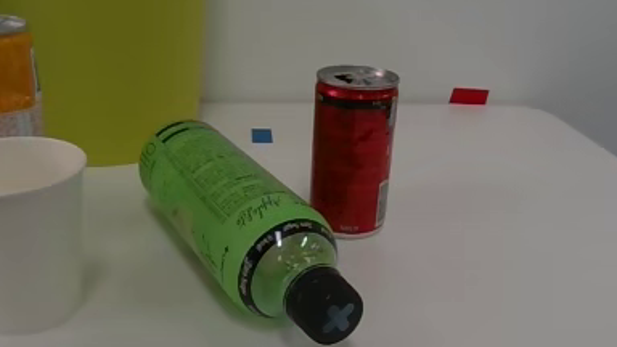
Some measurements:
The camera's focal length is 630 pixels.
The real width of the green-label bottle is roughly 6.4 cm.
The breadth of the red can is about 5.0 cm.
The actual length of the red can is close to 11.1 cm.
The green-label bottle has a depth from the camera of 31.3 cm.
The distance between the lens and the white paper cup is 27.8 cm.
